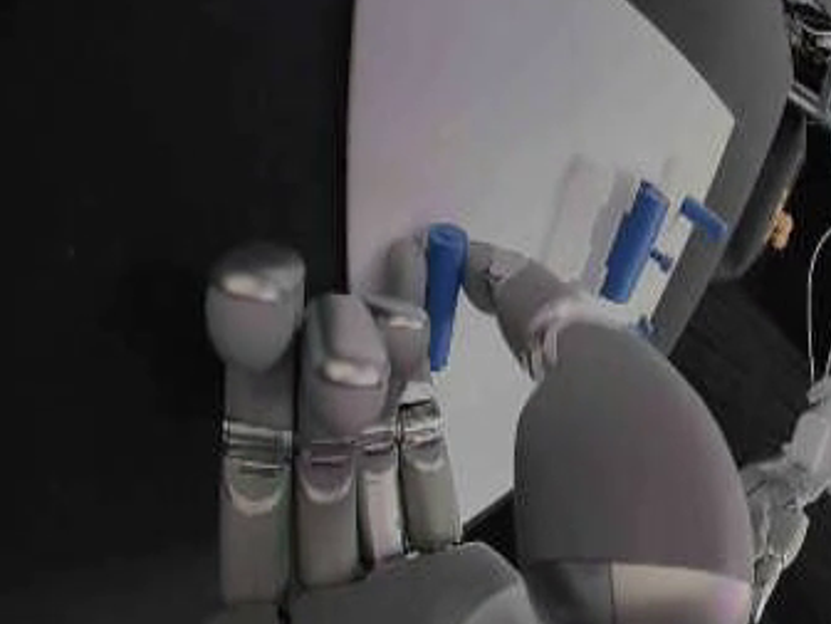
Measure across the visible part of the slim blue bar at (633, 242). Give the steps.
True size ≈ 5.9 cm
Endpoints: (610, 297), (656, 190)
Size in the image = √((656 - 610)² + (297 - 190)²) = 116 px
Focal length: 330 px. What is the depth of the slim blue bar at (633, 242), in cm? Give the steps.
Depth = focal length · true size / size in the image = 330 · 5.9 / 116 = 16.8 cm
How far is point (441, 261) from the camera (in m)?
0.120
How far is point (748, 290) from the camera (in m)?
2.221
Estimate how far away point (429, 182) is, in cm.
11.3
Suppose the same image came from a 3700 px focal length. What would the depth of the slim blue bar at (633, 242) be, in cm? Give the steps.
Depth = focal length · true size / size in the image = 3700 · 5.9 / 116 = 188.2 cm
